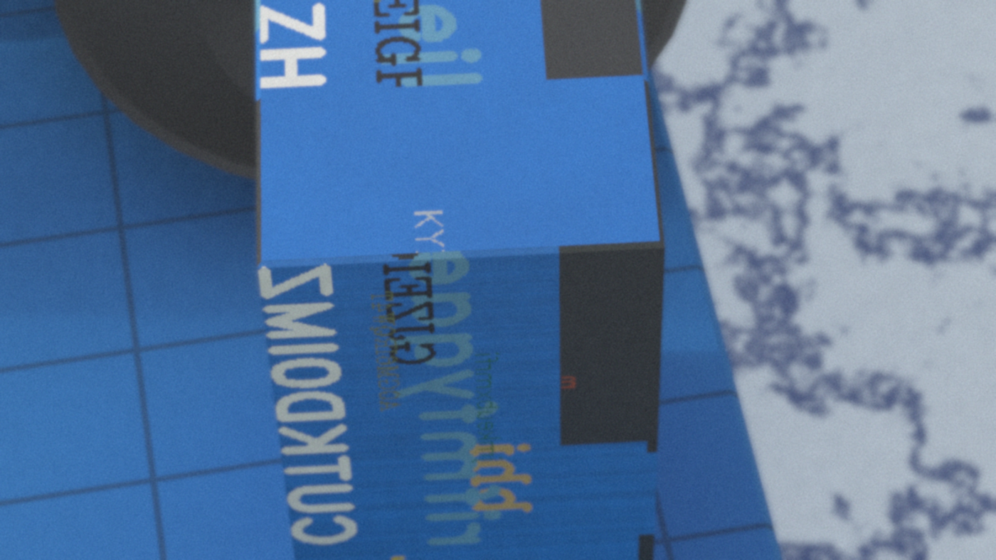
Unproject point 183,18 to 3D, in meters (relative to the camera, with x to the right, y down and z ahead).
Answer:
(-0.071, -0.059, 0.723)

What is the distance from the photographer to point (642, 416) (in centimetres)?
52.3

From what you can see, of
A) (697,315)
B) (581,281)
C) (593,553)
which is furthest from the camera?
(697,315)

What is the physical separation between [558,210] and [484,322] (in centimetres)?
2.3

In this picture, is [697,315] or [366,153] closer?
[366,153]

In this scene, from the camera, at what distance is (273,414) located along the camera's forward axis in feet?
2.181

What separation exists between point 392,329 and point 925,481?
3.532ft

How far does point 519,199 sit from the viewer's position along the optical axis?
0.493m

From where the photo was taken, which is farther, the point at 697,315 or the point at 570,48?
the point at 697,315

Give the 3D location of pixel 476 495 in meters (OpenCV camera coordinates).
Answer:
(-0.004, 0.036, 0.540)

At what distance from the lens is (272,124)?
503 mm

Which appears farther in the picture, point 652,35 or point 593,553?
point 652,35

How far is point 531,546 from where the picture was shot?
553 mm

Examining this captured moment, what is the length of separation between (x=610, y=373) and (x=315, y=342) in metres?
0.048

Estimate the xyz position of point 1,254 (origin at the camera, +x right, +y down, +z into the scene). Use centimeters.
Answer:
(-10.7, -0.6, 69.1)

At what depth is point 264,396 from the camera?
2.190 ft

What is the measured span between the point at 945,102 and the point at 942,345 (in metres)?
0.159

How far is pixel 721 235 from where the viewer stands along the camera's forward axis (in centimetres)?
164.3

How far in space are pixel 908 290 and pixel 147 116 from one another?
977 mm

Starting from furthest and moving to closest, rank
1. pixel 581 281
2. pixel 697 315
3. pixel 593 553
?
pixel 697 315
pixel 593 553
pixel 581 281

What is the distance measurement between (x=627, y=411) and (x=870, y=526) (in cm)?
103.0

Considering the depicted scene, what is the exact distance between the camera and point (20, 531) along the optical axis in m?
0.649

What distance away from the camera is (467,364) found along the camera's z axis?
0.509 metres
